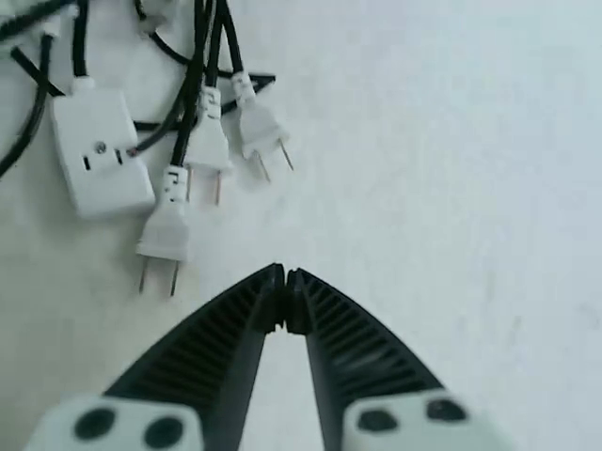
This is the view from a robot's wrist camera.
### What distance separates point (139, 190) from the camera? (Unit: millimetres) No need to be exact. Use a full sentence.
The range from the camera to point (139, 190) is 183 millimetres.

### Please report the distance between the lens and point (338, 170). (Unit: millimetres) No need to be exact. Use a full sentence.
Point (338, 170) is at a depth of 227 millimetres.

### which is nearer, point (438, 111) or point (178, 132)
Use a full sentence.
Looking at point (438, 111) and point (178, 132), what sits nearer the lens is point (178, 132).

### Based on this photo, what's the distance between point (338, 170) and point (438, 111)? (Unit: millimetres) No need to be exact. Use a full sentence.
The straight-line distance between point (338, 170) and point (438, 111) is 84 millimetres.

